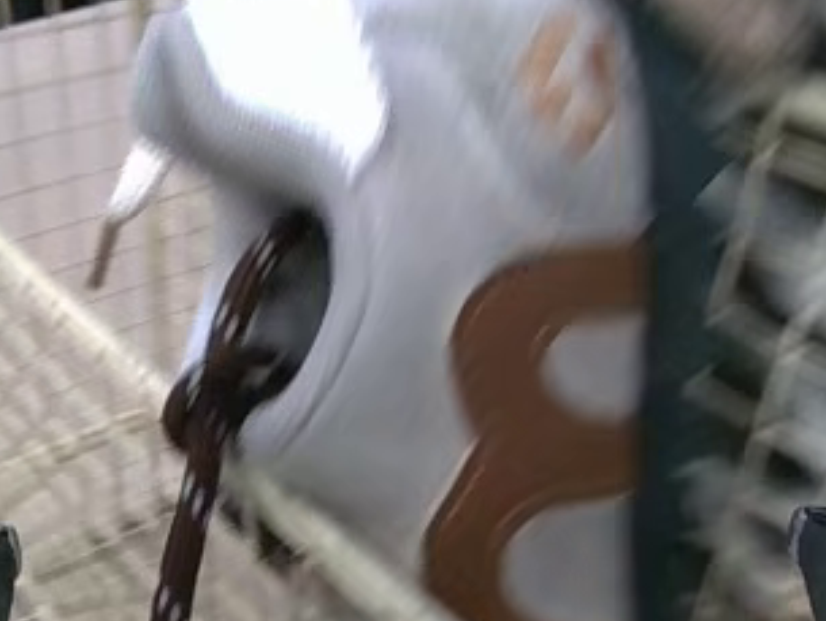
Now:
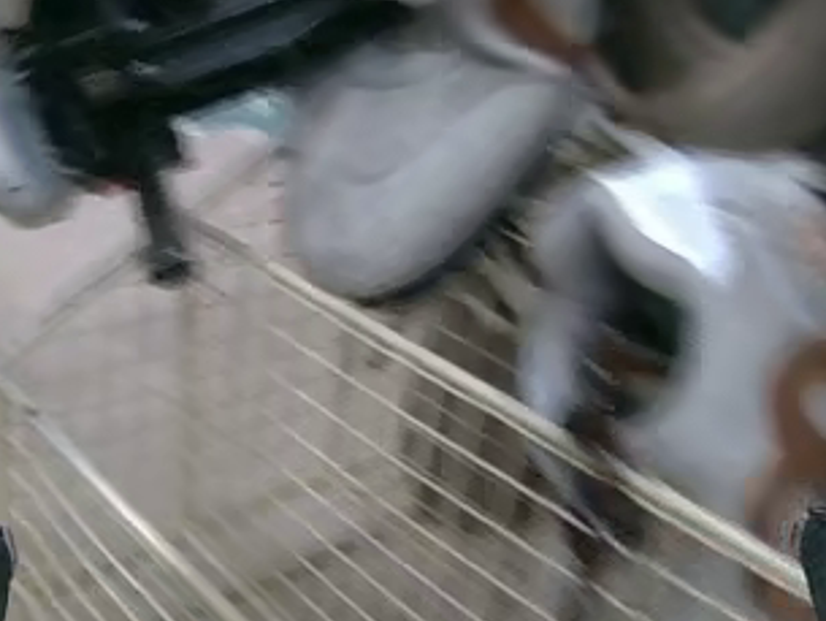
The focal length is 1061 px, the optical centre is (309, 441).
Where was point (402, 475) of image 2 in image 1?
hidden
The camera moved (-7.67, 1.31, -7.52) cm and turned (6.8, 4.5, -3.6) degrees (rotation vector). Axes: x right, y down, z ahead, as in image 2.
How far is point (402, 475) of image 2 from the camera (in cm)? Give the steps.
Same point in image 1: hidden, so can't triangulate
Estimated depth: about 39.9 cm
